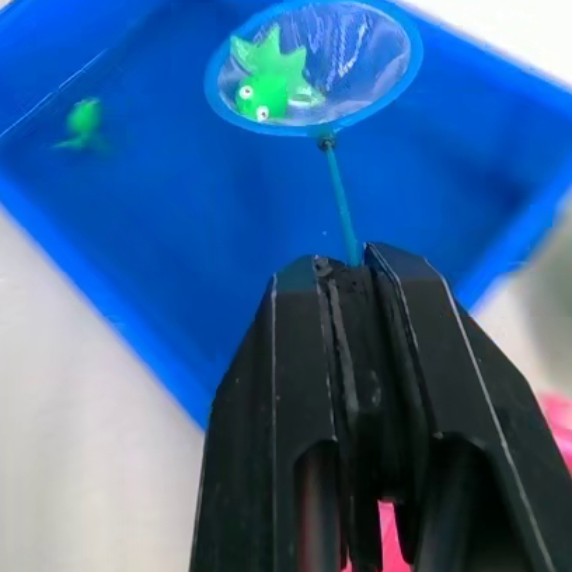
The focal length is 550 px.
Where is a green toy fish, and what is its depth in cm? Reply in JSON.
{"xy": [275, 82], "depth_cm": 20.1}
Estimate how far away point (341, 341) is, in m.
0.07
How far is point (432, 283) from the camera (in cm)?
7.2
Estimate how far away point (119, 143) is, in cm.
32.2
